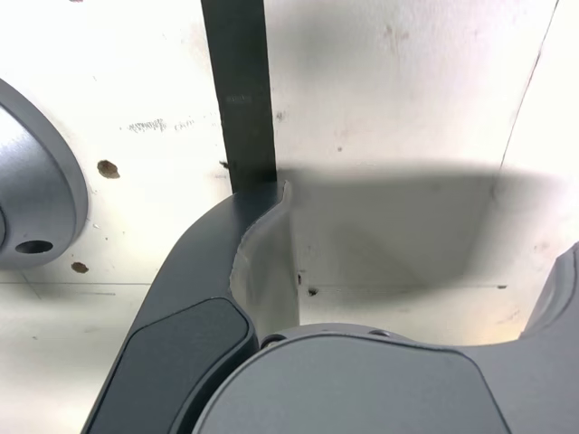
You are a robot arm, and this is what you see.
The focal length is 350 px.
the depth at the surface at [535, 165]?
I'd estimate 0.144 meters.
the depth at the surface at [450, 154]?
I'd estimate 0.142 meters.
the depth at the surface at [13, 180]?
I'd estimate 0.137 meters.
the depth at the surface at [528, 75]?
I'd estimate 0.123 meters.
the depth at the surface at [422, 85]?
I'd estimate 0.126 meters.
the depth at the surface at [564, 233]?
I'd estimate 0.164 meters.
